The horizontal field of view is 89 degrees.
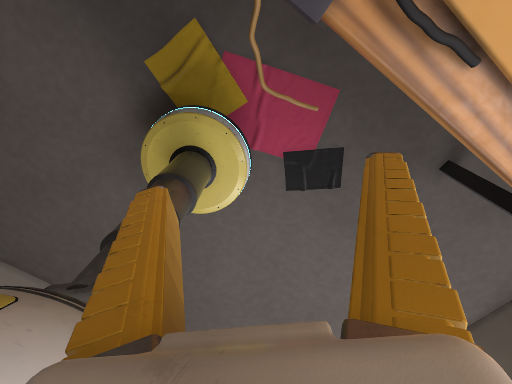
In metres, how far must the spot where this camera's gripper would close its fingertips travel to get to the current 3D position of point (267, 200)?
1.270

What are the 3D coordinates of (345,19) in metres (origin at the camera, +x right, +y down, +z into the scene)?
(0.141, -0.272, 0.412)

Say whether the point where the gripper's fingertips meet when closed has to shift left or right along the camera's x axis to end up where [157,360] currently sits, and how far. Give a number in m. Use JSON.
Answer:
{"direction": "left", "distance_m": 0.024}

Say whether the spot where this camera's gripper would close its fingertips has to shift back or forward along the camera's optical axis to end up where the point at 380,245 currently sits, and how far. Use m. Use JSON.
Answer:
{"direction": "back", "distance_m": 0.088}

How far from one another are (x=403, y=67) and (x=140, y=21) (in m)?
1.110

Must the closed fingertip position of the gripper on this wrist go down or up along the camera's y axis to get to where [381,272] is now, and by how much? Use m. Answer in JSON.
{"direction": "down", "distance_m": 0.024}

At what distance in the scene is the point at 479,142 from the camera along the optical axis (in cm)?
48.4

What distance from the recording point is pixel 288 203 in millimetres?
1438

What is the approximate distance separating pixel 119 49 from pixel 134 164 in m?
0.536

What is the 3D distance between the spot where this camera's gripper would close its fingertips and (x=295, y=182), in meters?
1.227

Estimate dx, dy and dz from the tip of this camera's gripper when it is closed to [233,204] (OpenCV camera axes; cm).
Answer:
(-13.1, 7.1, 128.9)

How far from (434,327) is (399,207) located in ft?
0.163

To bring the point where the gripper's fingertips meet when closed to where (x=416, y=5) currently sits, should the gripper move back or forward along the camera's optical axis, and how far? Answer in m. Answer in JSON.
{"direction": "forward", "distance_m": 0.232}

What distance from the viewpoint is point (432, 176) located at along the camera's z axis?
1.330 meters

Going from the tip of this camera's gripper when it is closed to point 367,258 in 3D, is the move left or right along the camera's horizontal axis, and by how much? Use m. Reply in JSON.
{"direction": "right", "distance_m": 0.027}

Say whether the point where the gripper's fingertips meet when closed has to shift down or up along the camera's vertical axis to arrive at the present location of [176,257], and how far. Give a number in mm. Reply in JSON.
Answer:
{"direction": "down", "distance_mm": 33}

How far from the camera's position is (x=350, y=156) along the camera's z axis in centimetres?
130.6

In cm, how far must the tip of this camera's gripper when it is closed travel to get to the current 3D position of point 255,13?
36.3

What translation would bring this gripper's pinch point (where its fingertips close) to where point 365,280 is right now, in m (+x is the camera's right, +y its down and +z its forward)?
(0.024, 0.026, -0.097)

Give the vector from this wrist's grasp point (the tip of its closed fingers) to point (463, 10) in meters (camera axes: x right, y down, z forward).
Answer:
(0.297, -0.263, 0.214)
